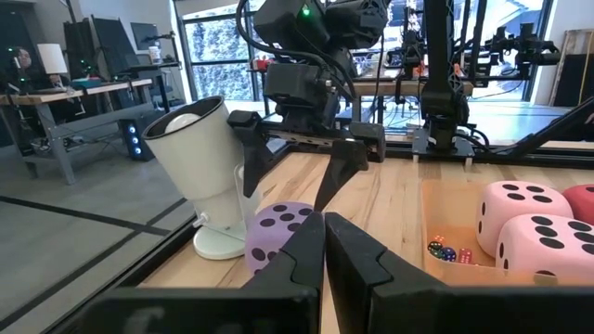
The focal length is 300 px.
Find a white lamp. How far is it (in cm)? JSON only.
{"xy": [195, 145], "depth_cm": 32.8}
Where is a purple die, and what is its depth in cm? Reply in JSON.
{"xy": [277, 221], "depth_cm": 33.4}
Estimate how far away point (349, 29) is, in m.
0.35
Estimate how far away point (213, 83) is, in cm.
525.2
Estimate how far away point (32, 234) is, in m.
2.09
